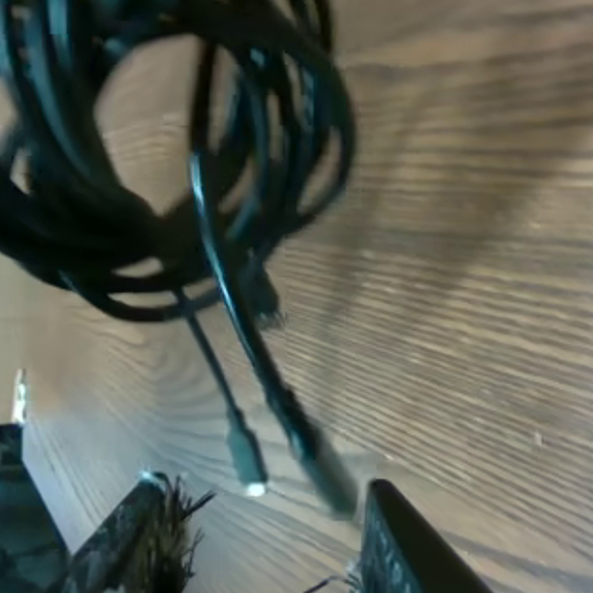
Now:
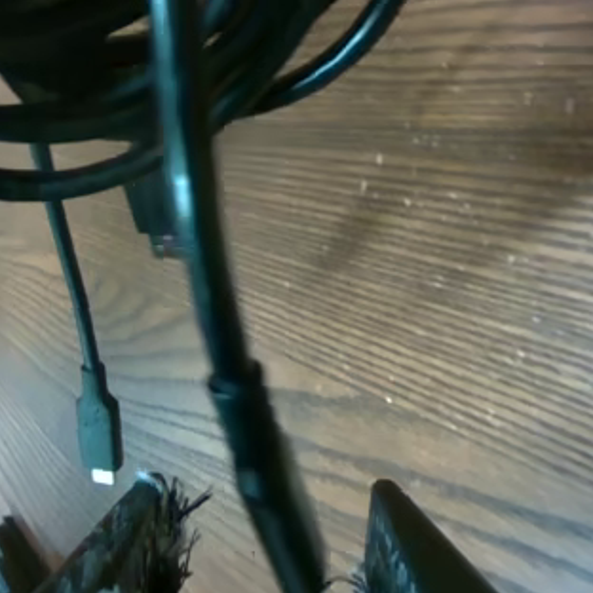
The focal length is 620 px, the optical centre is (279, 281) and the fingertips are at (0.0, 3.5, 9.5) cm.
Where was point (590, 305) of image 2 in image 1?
[521, 379]
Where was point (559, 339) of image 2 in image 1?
[504, 408]
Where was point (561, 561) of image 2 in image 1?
out of view
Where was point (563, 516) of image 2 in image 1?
[516, 554]
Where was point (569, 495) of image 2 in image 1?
[520, 538]
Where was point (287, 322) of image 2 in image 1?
[309, 389]
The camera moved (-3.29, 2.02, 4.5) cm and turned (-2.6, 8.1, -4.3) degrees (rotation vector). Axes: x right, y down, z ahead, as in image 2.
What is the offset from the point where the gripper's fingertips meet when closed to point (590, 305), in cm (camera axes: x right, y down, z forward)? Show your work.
Same point in image 1: (521, 379)
Lens distortion: small
Without the rotation = (521, 379) rotated by (2.6, -8.1, 4.3) degrees = (417, 361)
Parallax in x = 417 - 590 = -173 px
Pixels from centre = 417 - 279 = 138 px
Depth = (focal length * move right - pixels from centre * move ahead) / parallax = (620 * (-3.29) - 138 * 4.5) / (-173) = (-2039.8 - 621) / (-173) = -2660.8 / (-173) = 15.4 cm
Right of the camera = (x - centre x) * depth / focal length = (590 - 279) * 15.4 / 620 = 7.7 cm
Down from the camera = (y - centre y) * depth / focal length = (305 - 281) * 15.4 / 620 = 0.6 cm
Offset = (right, down, depth) - fingertips = (7.7, 0.6, 15.4) - (0.0, 3.5, 9.5) = (7.7, -2.9, 5.9) cm
If I closed now, would that point be between the fingertips? no
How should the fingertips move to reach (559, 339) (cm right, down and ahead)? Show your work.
Same point in image 1: (504, 408)
Lens distortion: small
Without the rotation = (504, 408) rotated by (2.6, -8.1, 4.3) degrees = (399, 387)
Parallax in x = 399 - 559 = -160 px
Pixels from centre = 399 - 279 = 120 px
Depth = (focal length * move right - pixels from centre * move ahead) / parallax = (620 * (-3.29) - 120 * 4.5) / (-160) = (-2039.8 - 540) / (-160) = -2579.8 / (-160) = 16.1 cm
Right of the camera = (x - centre x) * depth / focal length = (559 - 279) * 16.1 / 620 = 7.3 cm
Down from the camera = (y - centre y) * depth / focal length = (339 - 281) * 16.1 / 620 = 1.5 cm
Offset = (right, down, depth) - fingertips = (7.3, 1.5, 16.1) - (0.0, 3.5, 9.5) = (7.3, -2.0, 6.6) cm
If I closed now, would that point be between the fingertips? no
